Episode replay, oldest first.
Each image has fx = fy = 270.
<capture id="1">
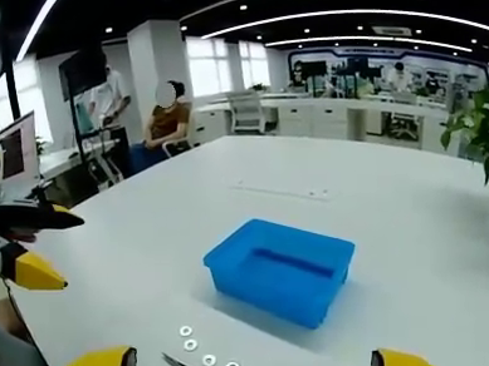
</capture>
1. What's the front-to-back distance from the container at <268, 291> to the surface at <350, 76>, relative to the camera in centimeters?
425
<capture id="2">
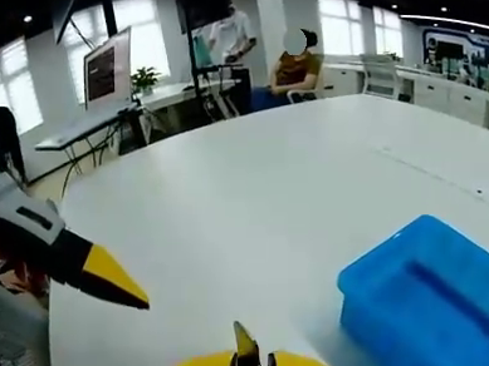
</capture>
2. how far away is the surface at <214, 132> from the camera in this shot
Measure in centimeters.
69
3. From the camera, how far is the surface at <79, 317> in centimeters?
21
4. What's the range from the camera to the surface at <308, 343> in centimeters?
16
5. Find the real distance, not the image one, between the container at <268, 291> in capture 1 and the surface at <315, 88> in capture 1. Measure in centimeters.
520
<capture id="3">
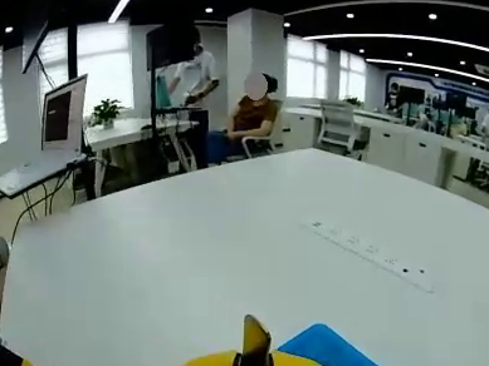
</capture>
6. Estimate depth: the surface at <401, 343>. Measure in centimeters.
23
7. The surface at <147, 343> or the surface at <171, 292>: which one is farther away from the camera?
surface at <171, 292>
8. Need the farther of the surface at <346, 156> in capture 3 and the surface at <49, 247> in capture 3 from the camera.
surface at <346, 156> in capture 3
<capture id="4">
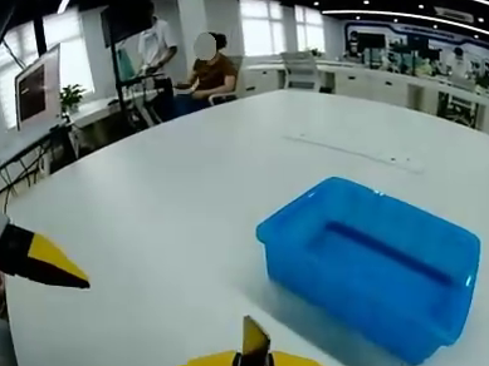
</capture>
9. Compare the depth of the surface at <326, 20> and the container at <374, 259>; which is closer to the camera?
container at <374, 259>
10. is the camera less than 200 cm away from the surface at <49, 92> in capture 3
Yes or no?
Yes.
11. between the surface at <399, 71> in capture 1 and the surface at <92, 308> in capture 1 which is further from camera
surface at <399, 71> in capture 1
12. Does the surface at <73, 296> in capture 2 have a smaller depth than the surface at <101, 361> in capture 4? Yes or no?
No.
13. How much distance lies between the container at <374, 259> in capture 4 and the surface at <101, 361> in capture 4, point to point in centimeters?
26
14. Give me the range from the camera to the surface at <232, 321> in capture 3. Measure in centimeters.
28
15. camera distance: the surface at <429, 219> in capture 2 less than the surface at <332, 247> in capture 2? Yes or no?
Yes.
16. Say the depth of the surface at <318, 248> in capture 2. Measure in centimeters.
25
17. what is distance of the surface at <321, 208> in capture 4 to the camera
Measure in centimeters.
26
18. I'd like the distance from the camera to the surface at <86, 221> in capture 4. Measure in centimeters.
34
